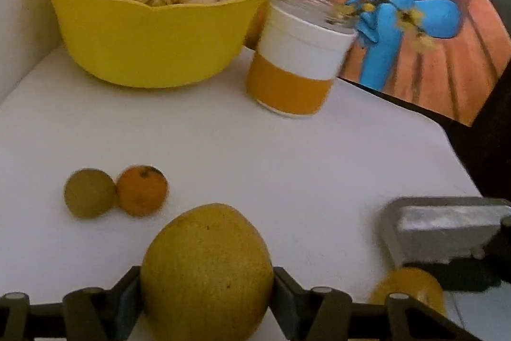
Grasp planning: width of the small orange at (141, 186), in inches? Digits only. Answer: 1.1
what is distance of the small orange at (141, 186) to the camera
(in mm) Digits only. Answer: 190
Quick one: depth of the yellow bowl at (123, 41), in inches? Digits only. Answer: 9.0
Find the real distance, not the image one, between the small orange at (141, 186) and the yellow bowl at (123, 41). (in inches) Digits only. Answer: 4.4
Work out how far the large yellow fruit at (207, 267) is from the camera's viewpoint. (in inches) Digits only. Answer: 4.8
